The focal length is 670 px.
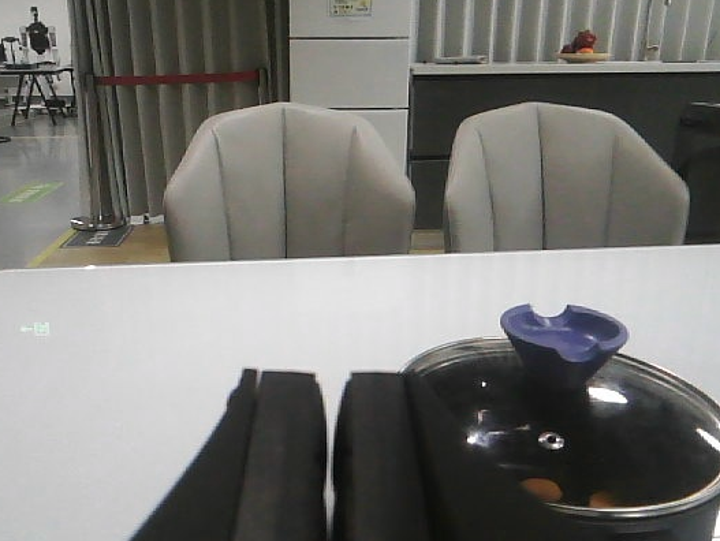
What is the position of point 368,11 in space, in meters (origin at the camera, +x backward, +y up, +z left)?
(-3.117, 1.206, -0.037)

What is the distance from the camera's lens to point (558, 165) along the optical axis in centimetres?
141.4

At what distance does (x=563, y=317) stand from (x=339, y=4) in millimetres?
3023

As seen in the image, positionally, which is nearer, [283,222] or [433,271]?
[433,271]

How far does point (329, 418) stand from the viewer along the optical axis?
0.518 m

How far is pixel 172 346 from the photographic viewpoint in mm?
636

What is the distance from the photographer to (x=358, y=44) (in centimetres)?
316.0

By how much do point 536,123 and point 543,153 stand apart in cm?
6.5

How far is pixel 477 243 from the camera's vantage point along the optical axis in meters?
1.327

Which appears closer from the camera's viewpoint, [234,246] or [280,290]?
[280,290]

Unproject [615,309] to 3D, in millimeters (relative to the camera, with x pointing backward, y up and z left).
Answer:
(-746, -42, -277)

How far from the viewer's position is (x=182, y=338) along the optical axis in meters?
0.657

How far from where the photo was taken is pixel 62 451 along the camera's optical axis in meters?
0.470

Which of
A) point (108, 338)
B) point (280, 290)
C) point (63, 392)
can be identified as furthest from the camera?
point (280, 290)

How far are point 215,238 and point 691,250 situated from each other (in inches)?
32.17

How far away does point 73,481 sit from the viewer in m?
0.439

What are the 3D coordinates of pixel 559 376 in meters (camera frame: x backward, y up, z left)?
(-0.332, -0.051, -0.097)

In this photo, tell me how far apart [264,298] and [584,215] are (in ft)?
2.872

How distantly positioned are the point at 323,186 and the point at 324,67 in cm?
199.8

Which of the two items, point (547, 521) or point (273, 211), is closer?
point (547, 521)

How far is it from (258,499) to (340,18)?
128.92 inches

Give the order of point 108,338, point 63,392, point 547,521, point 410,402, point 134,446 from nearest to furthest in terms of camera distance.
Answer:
point 547,521, point 410,402, point 134,446, point 63,392, point 108,338

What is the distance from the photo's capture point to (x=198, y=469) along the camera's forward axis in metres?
0.088
